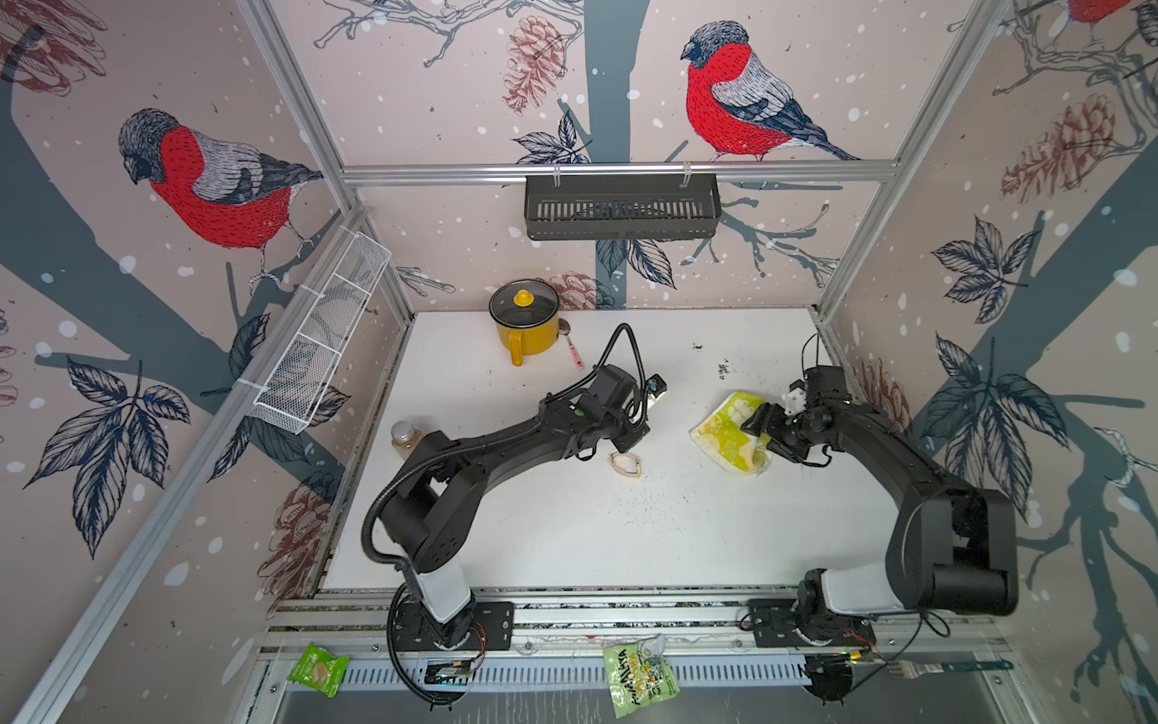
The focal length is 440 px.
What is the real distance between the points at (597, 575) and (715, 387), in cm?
50.5
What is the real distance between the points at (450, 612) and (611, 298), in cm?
85.2
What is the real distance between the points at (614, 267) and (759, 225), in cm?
37.2
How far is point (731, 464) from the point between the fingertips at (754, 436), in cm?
7.4
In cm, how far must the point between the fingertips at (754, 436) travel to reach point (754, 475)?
9.0
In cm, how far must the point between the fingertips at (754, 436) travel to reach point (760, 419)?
9.4
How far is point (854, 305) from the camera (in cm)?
118.8
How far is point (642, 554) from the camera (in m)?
0.844
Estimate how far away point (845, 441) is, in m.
0.626
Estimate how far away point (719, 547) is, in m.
0.838
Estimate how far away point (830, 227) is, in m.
1.075
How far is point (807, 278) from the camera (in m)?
1.196
